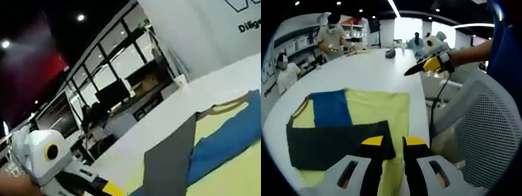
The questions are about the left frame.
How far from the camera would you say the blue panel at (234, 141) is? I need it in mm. ~307 millimetres
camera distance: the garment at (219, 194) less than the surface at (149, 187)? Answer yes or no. Yes
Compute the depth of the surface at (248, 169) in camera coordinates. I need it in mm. ~226 millimetres
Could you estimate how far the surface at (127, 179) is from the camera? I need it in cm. ~46.6 centimetres
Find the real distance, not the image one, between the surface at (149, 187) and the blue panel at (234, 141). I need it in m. ~0.178 metres
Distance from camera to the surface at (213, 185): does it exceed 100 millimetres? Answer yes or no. Yes
